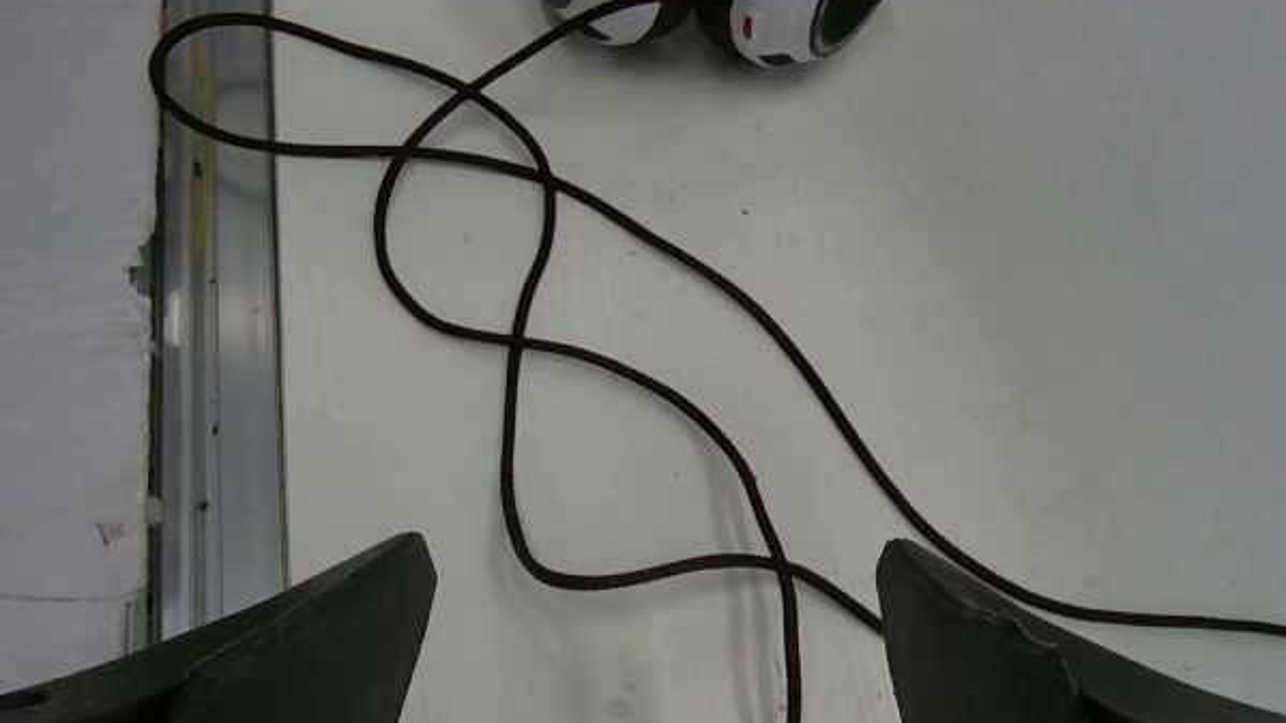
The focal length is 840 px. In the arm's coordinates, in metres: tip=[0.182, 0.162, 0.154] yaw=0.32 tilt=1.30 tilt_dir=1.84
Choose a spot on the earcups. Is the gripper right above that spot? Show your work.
Earcups: pixel (784, 3)
Spot straight below the gripper: (589, 681)
Offset right in the picture: about 0.058 m
Offset up in the picture: about 0.258 m
Picture right, in the arm's axes = (cos(yaw), sin(yaw)) = (cos(0.32), sin(0.32)) = (0.949, 0.315)
Picture up, in the arm's axes = (-sin(yaw), cos(yaw)) = (-0.315, 0.949)
Move = offset right * picture right + offset up * picture up = 0.058 * (0.949, 0.315) + 0.258 * (-0.315, 0.949) = (-0.026, 0.263) m
Goal = tip + move = (0.182, 0.162) + (-0.026, 0.263) = (0.156, 0.425) m
Length of the move = sqrt((-0.026)^2 + 0.263^2) = 0.264 m
Lined up (within 0.02 m)? 0.264 >= 0.02, so no
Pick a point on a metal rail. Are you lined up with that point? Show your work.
Metal rail: pixel (215, 370)
Spot straight below the gripper: (589, 681)
Offset right in the picture: about -0.138 m
Offset up in the picture: about 0.103 m
Picture right, in the arm's axes = (cos(yaw), sin(yaw)) = (cos(0.32), sin(0.32)) = (0.949, 0.315)
Picture up, in the arm's axes = (-sin(yaw), cos(yaw)) = (-0.315, 0.949)
Move = offset right * picture right + offset up * picture up = -0.138 * (0.949, 0.315) + 0.103 * (-0.315, 0.949) = (-0.163, 0.054) m
Goal = tip + move = (0.182, 0.162) + (-0.163, 0.054) = (0.019, 0.216) m
Length of the move = sqrt((-0.163)^2 + 0.054^2) = 0.172 m
Lined up (within 0.02 m)? 0.172 >= 0.02, so no
